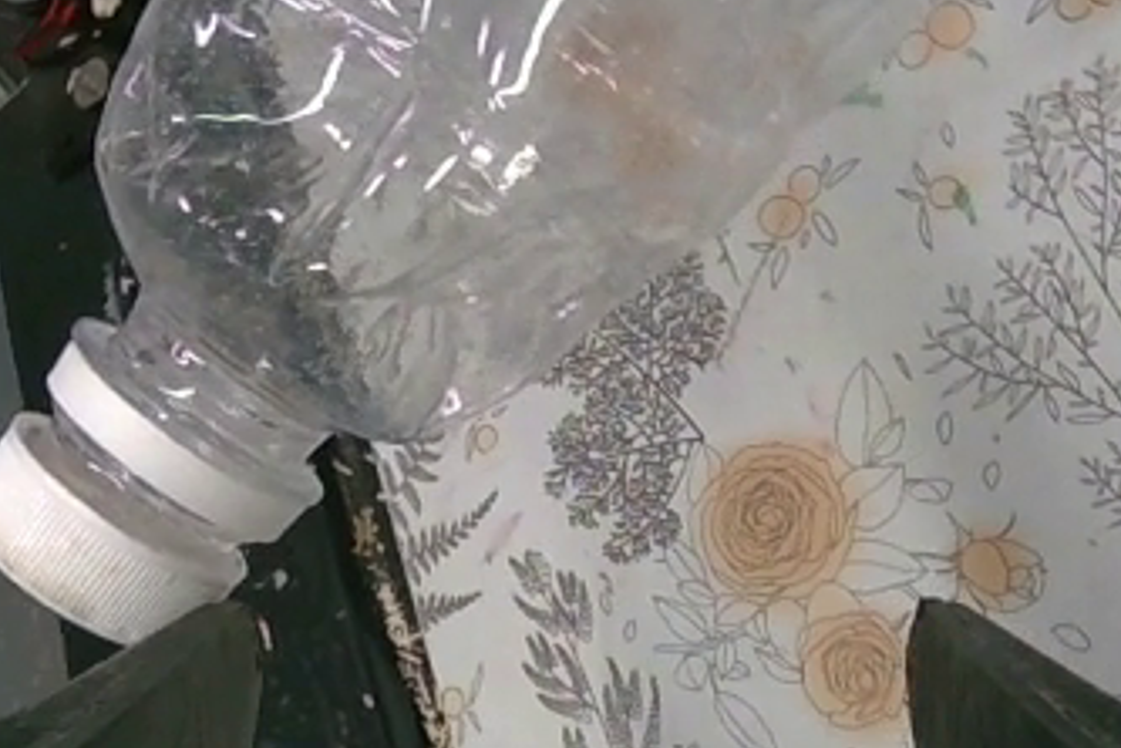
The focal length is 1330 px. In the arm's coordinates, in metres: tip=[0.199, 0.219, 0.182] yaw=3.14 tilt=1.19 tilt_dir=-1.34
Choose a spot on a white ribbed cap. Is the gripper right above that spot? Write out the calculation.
White ribbed cap: at (102, 577)
Spot straight below the gripper: (971, 714)
Gap right in the image ≈ -0.033 m
Gap up in the image ≈ 0.003 m
Image right, in the arm's axes = (cos(yaw), sin(yaw)) = (cos(3.14), sin(3.14)) = (-1.000, 0.002)
Image up, in the arm's axes = (-sin(yaw), cos(yaw)) = (-0.002, -1.000)
Move = gap right · image right + gap up · image up = -0.033 · (-1.000, 0.002) + 0.003 · (-0.002, -1.000) = (0.033, -0.003) m
New position = tip + move = (0.199, 0.219) + (0.033, -0.003) = (0.232, 0.216) m
Distance to move = √(0.033² + (-0.003)²) = 0.033 m
Lined up (within 0.02 m)? 0.033 ≥ 0.02, so no
